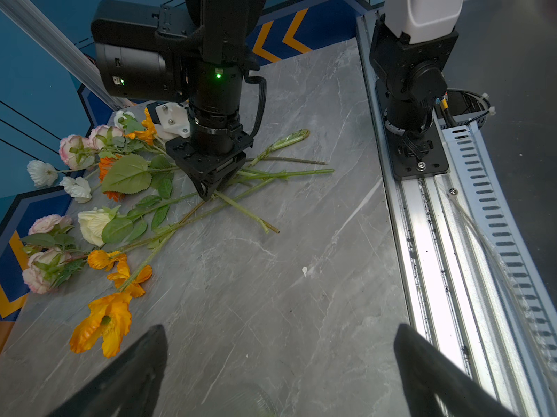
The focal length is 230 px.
Should the end effector go left or right so it's aligned with the green light at pixel column 218, row 75?
[A] right
[B] left
[B] left
Identify whether the end effector should move up or down in the wrist image to point at the green light at pixel column 218, row 75.
[A] down
[B] up
[B] up
Depth estimate for the green light at pixel column 218, row 75, please.
[A] 33.6 centimetres
[B] 14.6 centimetres
[C] 22.2 centimetres
[C] 22.2 centimetres
